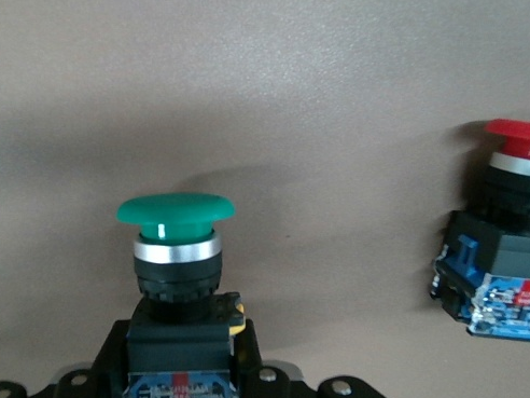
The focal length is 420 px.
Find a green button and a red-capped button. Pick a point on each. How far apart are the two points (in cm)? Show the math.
Green button: pixel (177, 211), depth ≈ 12.8 cm
Red-capped button: pixel (518, 134), depth ≈ 13.7 cm
Gap in the image plane ≈ 11.5 cm
Depth gap = 13.7 - 12.8 = 0.9 cm
Distance = √(gap in the image plane² + depth gap²) = √(11.5² + 0.9²) = 11.5 cm
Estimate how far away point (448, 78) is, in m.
0.154
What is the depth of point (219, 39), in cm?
15.0
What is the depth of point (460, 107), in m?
0.157
